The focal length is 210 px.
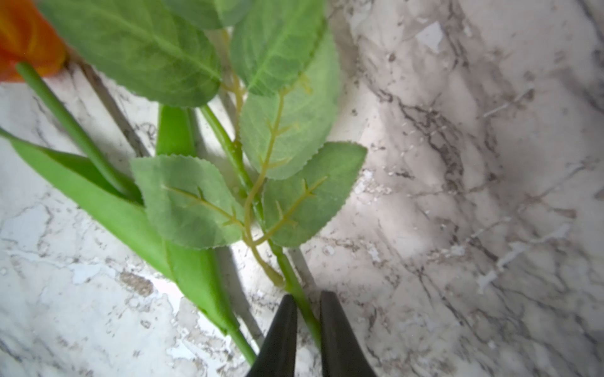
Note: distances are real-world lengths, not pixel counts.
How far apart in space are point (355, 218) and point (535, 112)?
83 millimetres

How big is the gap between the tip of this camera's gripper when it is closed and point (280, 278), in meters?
0.016

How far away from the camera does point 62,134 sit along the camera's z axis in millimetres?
97

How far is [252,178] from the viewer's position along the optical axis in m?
0.087

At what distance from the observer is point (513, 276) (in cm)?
9.3

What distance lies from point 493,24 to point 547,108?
1.51 inches

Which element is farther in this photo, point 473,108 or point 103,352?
point 103,352

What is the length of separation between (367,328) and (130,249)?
119 millimetres

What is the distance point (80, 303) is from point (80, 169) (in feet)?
0.224

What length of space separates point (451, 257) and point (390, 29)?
0.094 metres

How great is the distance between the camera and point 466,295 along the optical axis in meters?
0.095

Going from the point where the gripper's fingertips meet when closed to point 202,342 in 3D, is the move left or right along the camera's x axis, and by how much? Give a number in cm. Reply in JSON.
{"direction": "left", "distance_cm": 5.1}

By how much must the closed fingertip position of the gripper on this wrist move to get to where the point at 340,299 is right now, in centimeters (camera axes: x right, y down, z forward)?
(1.7, -0.2, 0.3)

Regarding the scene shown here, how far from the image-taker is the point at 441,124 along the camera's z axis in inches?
3.47

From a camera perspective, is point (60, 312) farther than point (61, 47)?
Yes

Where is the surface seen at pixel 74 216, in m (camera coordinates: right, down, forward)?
(-0.110, 0.013, 0.102)

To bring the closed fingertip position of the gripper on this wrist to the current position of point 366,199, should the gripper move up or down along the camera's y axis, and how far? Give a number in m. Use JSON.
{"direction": "up", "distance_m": 0.045}

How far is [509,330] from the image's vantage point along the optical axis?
3.74 inches

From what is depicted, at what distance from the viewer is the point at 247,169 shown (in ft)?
0.291

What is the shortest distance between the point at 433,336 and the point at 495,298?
0.031 metres

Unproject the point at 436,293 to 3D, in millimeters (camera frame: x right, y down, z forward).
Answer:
(60, 45, 95)

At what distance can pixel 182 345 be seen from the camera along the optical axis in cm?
10.5

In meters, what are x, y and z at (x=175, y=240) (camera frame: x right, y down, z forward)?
(-0.047, 0.018, 0.078)

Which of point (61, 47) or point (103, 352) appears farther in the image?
point (103, 352)

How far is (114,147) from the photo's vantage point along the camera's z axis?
96 mm
